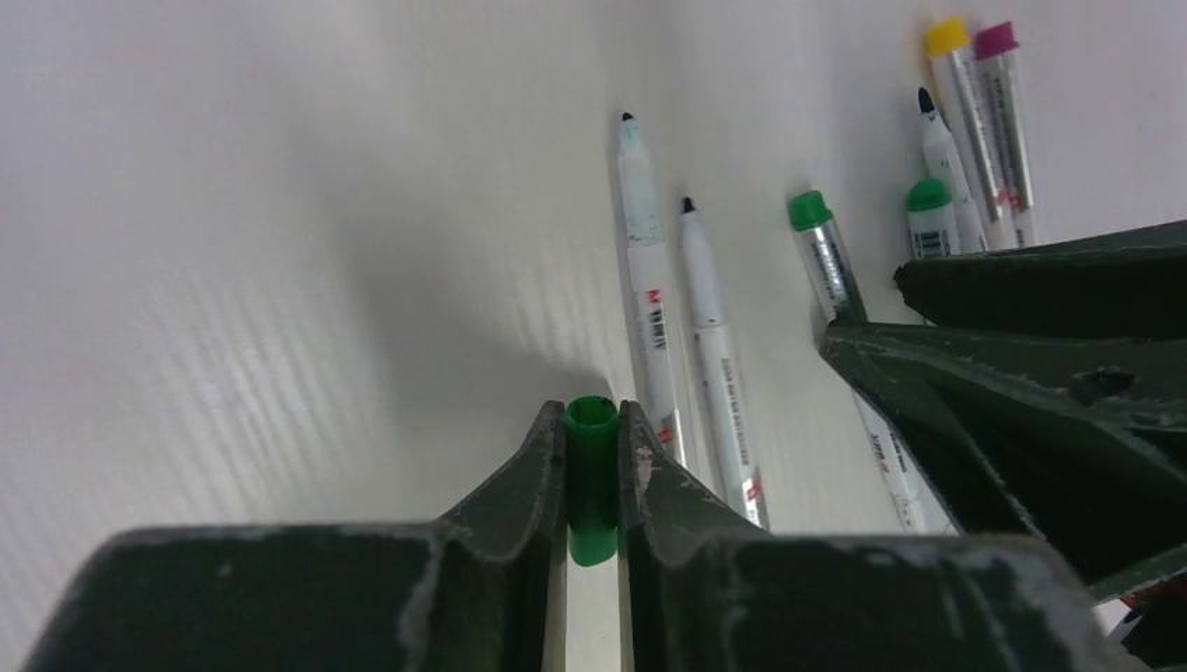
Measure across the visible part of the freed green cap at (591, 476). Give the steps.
True size ~ 4.0 cm
Endpoints: (591, 395), (591, 566)
Apparent size = 566 - 395 = 171 px
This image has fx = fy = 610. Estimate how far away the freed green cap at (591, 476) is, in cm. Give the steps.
Depth = focal length * true size / apparent size = 610 * 4.0 / 171 = 14.3 cm
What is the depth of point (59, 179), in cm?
11.0
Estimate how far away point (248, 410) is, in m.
0.127
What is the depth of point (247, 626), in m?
0.031
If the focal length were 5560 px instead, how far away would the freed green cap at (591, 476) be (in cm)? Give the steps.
Depth = focal length * true size / apparent size = 5560 * 4.0 / 171 = 130.1 cm
